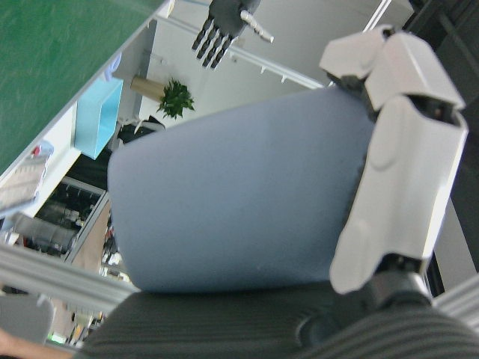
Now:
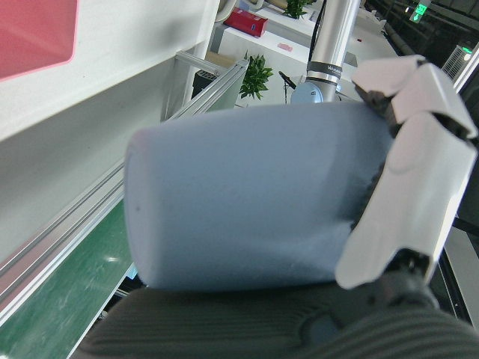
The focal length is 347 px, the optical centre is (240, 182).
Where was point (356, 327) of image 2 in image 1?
on the gripper
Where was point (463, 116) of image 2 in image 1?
moved
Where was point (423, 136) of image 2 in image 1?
moved
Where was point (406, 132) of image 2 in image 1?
moved
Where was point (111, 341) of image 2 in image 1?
on the gripper
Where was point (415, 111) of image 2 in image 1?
moved
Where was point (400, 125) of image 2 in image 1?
on the gripper
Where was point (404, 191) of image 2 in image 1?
moved
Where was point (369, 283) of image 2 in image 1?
on the gripper
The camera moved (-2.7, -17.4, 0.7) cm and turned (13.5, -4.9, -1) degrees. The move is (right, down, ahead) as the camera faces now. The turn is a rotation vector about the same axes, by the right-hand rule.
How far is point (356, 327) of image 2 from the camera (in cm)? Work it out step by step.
Same point in image 1: it moves with the camera, so can't triangulate
Depth ~ 6.9 cm
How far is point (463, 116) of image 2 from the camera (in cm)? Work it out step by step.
Same point in image 1: it moved, so can't triangulate
Depth ~ 8.2 cm
